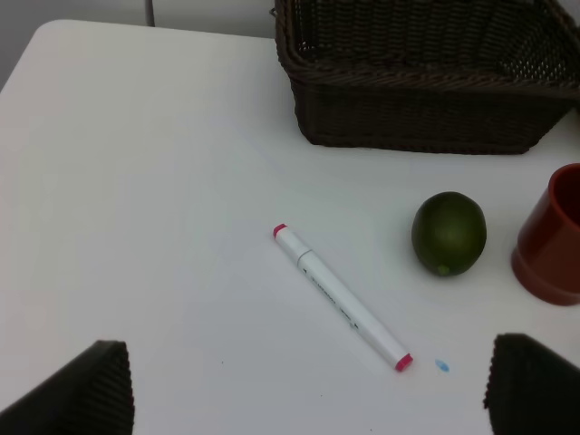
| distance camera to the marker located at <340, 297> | 44.2 cm |
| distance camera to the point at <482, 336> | 44.9 cm |
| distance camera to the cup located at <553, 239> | 41.2 cm |
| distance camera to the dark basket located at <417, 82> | 45.9 cm |
